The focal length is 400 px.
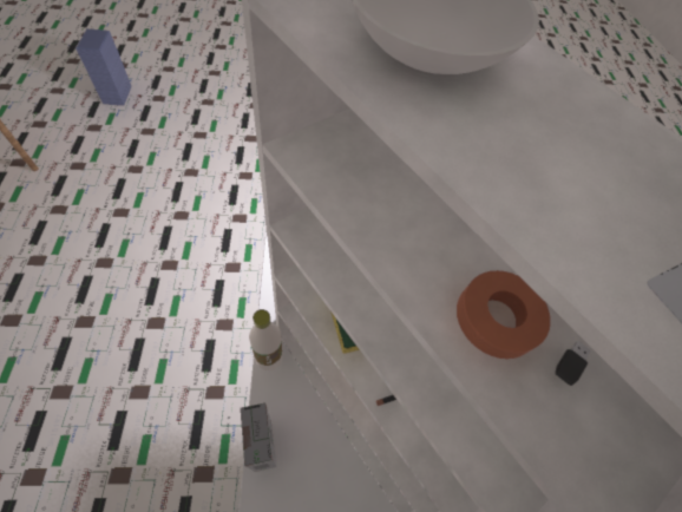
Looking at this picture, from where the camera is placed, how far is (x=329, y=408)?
82.0 cm

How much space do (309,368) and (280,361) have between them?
6.6 centimetres

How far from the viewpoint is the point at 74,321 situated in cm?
151.2

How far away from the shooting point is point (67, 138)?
1974mm

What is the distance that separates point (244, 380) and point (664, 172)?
1439 millimetres

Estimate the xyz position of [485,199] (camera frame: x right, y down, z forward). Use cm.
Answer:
(7.5, -2.9, 20.5)

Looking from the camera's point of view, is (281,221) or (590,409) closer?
(590,409)

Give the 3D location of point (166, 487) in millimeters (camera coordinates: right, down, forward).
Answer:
(-557, 744, 1266)

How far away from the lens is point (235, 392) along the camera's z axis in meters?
1.44

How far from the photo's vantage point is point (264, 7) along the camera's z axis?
276mm

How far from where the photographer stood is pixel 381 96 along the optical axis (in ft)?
0.79

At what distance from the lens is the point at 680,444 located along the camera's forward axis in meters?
0.29

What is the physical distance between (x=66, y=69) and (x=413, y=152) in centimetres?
273.4

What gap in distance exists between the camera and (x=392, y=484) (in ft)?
2.49

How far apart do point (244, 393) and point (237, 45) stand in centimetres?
212.8

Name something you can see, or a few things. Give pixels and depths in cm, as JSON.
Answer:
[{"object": "box", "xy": [257, 438], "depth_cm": 61.9}, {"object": "plug", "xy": [572, 363], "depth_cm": 30.8}, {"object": "bottle", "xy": [266, 341], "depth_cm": 72.5}]

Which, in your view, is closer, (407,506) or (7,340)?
(407,506)

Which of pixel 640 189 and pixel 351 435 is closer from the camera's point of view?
pixel 640 189
